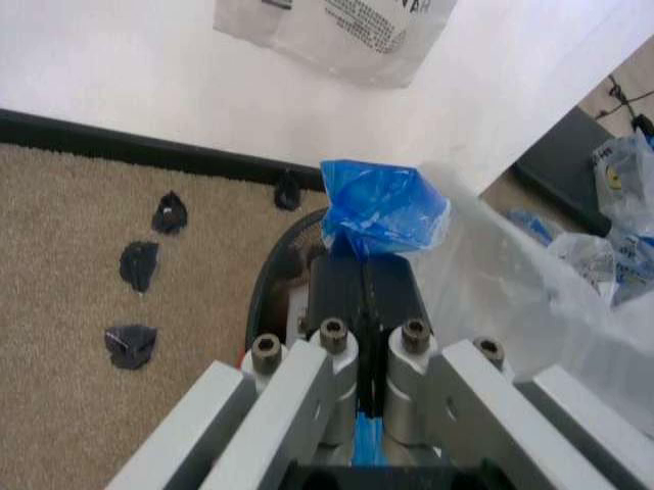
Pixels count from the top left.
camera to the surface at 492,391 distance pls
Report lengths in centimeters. Around 6.9cm.
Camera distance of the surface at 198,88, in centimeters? I'd estimate 45.8cm.
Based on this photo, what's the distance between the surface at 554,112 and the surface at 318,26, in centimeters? ~49.5cm
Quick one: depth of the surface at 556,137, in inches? Depth: 42.2in.
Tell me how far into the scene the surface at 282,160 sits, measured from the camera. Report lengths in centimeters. Around 59.5cm.
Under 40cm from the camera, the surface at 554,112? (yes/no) no
